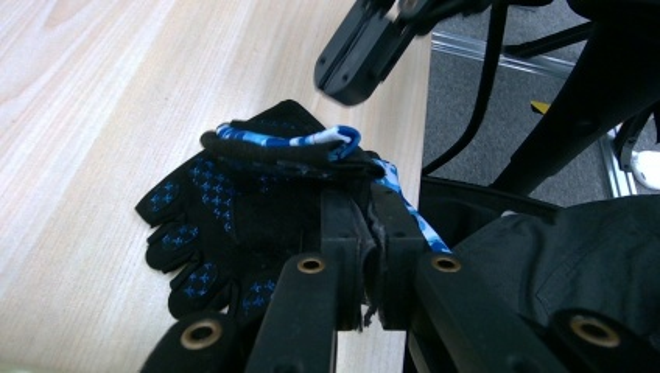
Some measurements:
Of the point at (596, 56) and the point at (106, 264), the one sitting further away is the point at (596, 56).
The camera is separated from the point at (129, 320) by 16 cm.
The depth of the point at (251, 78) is 23 cm.
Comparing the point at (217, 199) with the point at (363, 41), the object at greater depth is the point at (217, 199).
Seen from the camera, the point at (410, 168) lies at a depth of 22 cm.
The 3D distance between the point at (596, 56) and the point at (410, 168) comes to 23 cm.
